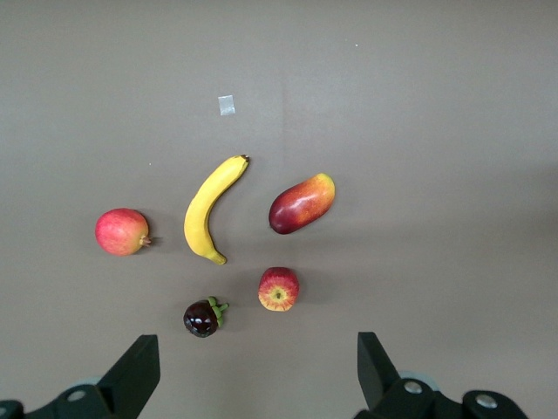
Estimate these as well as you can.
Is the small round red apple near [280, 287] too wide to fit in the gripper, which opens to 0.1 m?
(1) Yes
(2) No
2
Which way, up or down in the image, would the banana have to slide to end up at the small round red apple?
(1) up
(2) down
2
